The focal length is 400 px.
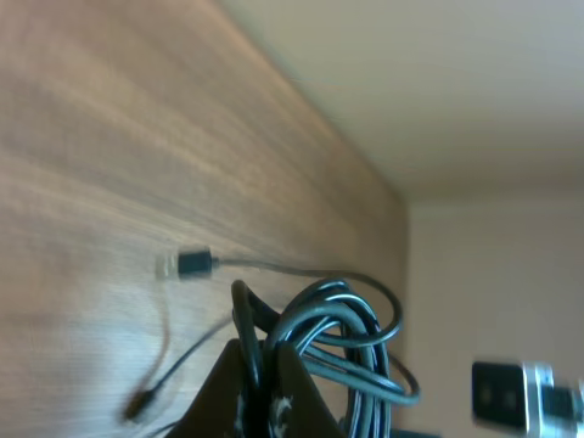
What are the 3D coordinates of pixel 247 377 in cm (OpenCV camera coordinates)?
(-0.9, 3.1, 7.7)

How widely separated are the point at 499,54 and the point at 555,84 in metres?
0.109

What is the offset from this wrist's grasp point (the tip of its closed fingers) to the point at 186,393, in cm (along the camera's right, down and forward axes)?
(-8.3, 11.7, 23.8)

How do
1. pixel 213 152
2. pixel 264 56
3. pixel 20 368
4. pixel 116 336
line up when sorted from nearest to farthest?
pixel 20 368
pixel 116 336
pixel 213 152
pixel 264 56

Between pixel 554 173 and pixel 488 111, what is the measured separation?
29.1cm

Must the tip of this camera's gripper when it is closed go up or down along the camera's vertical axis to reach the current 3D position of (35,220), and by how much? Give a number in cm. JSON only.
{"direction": "up", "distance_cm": 3.3}

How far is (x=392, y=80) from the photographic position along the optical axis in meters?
0.533

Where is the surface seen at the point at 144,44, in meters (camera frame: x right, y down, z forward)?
(-0.125, -0.148, 0.324)

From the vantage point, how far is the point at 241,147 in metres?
0.425

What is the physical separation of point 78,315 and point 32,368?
0.041 meters

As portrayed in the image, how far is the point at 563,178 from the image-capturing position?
2.606 feet

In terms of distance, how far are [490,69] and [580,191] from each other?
44.9 centimetres

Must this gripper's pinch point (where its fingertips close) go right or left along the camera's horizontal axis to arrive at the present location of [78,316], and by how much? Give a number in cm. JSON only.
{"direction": "left", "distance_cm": 13.8}

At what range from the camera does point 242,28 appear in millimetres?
444

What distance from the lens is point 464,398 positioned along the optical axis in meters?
0.810

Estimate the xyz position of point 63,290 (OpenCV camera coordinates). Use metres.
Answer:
(-0.152, 0.048, 0.252)

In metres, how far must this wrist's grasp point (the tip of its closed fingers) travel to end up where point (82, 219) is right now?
0.224

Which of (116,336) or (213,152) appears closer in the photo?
(116,336)

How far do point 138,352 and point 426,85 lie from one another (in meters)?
0.478

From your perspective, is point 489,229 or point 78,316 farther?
point 489,229

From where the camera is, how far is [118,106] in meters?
0.299

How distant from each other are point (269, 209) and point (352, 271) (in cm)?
23.4

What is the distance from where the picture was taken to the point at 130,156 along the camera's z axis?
1.000ft

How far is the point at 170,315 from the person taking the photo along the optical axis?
0.326 metres

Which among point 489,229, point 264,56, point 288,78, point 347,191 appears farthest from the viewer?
point 489,229

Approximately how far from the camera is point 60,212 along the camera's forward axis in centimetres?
25.3

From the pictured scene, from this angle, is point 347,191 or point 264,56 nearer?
point 264,56
